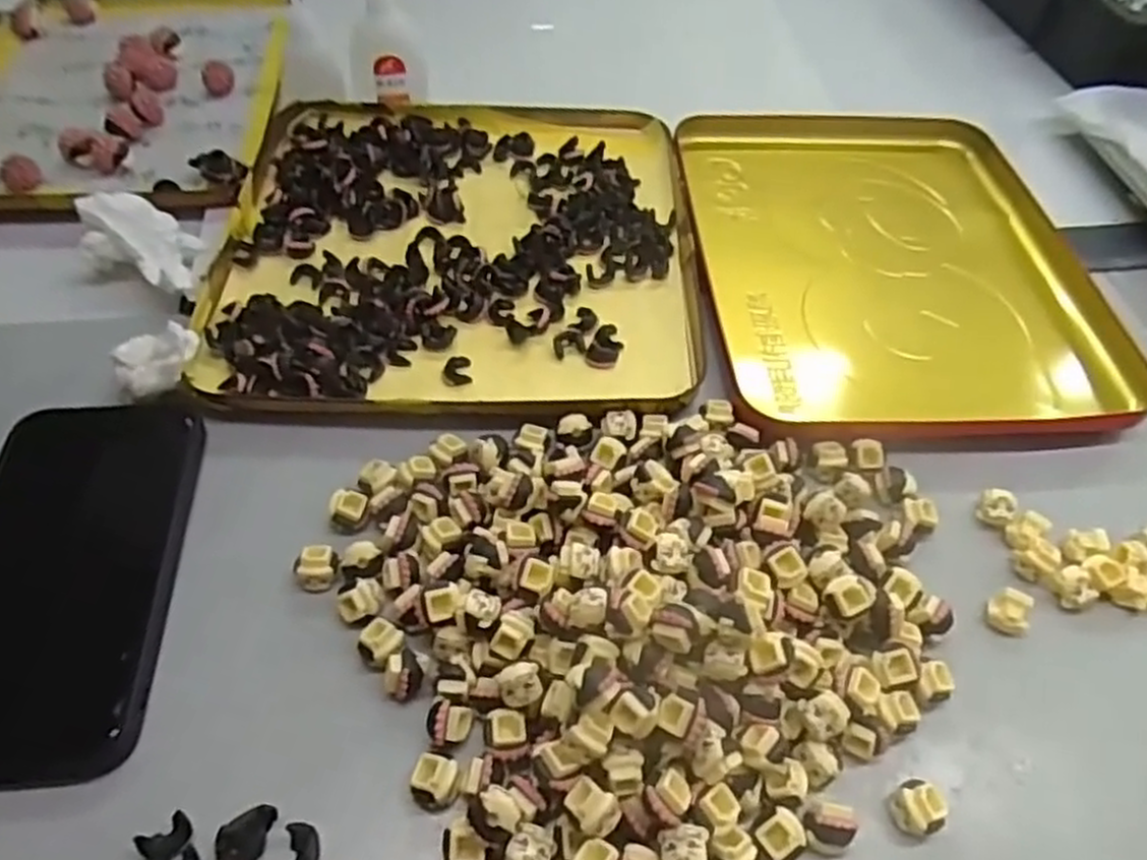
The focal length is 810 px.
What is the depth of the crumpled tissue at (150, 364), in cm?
36.0
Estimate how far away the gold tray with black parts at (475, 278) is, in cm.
43.7
